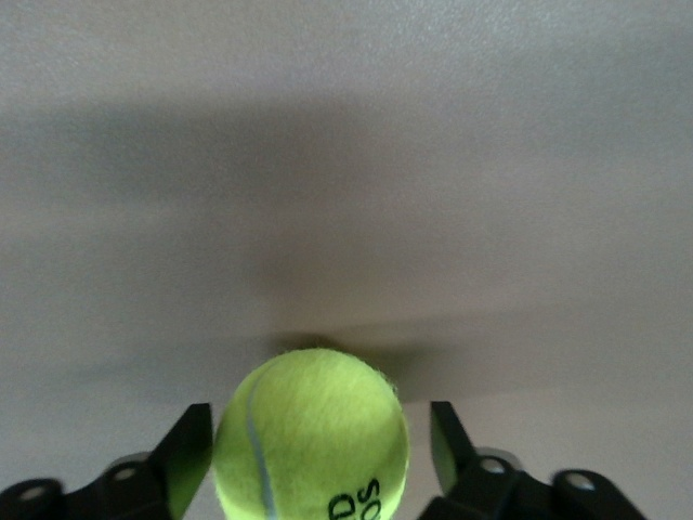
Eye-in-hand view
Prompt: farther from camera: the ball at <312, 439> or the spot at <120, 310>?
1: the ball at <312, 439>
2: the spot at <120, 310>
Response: 2

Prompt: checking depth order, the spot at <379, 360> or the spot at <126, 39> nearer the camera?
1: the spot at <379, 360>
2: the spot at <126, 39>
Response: 2

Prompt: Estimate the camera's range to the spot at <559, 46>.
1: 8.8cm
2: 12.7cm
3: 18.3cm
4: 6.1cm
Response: 2

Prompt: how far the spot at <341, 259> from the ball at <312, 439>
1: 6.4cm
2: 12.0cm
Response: 1

